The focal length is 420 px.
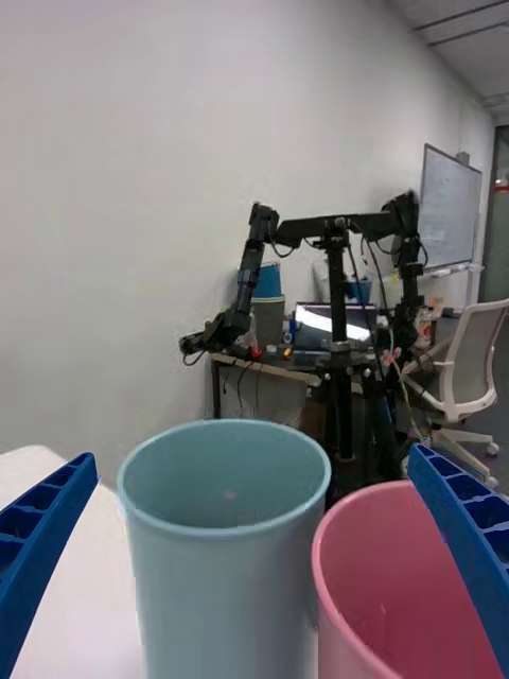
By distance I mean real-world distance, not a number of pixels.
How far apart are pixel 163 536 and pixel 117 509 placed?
420mm

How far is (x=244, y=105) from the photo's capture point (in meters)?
1.87

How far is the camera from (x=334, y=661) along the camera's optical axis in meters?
0.20

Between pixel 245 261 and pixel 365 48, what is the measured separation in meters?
2.60

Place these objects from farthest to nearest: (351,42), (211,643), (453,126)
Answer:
(453,126)
(351,42)
(211,643)

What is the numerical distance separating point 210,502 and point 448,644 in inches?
8.62

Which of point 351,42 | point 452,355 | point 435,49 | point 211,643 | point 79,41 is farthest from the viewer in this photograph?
point 435,49

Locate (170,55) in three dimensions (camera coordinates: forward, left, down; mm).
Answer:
(1543, 300, -1077)

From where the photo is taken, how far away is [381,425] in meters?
0.85

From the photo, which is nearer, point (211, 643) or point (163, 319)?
point (211, 643)

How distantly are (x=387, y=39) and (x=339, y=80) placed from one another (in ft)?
2.55

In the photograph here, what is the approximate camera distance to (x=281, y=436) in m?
0.38

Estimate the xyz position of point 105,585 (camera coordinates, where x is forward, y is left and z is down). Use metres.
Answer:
(0.487, 0.171, 0.287)

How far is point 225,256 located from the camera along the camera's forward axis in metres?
1.91

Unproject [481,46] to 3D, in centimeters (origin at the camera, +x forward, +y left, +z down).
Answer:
(361.3, -203.2, -260.4)

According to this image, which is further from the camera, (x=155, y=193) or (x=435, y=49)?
(x=435, y=49)

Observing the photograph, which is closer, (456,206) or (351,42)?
(351,42)

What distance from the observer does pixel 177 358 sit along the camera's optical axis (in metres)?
1.78

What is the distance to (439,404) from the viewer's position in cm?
200.7

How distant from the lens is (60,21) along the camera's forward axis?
1.24 m

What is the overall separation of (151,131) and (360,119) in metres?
1.72

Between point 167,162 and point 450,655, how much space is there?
1.66 m

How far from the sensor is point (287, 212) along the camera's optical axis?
7.302ft
